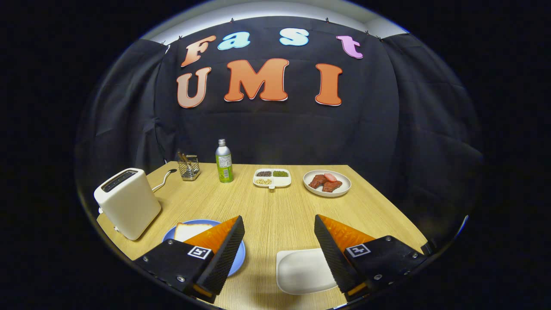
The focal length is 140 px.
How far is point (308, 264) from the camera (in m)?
0.20
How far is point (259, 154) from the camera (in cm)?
85.1
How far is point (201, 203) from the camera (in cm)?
41.0
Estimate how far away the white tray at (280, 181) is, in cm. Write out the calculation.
Physical size ≈ 16.4 cm
Opposite edges: (252, 178), (291, 178)
Apparent size = 291 - 252 = 39 px
Depth = focal length × physical size / apparent size = 140 × 16.4 / 39 = 58.9 cm
